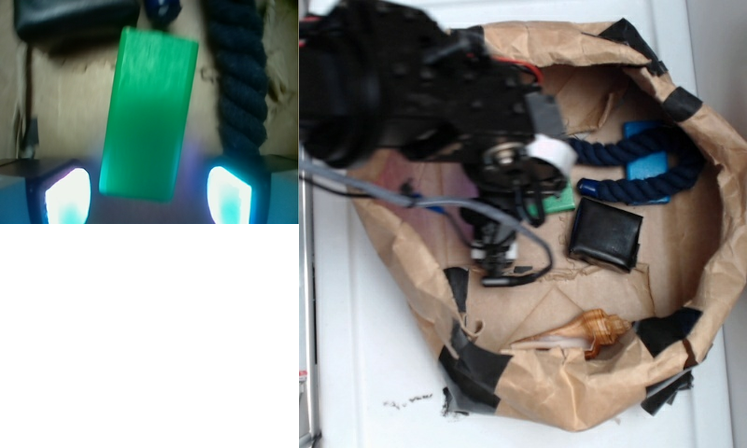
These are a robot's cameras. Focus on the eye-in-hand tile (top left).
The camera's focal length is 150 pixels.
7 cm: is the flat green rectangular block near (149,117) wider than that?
no
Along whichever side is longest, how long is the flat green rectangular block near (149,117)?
The actual length of the flat green rectangular block near (149,117) is close to 6.0 cm.
